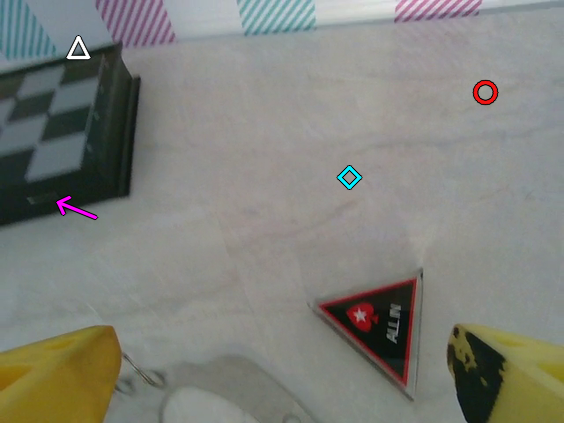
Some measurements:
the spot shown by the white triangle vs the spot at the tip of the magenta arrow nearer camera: the spot at the tip of the magenta arrow
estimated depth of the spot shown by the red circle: 28.8 centimeters
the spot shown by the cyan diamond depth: 25.8 centimeters
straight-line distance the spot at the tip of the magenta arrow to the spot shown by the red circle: 35.9 centimeters
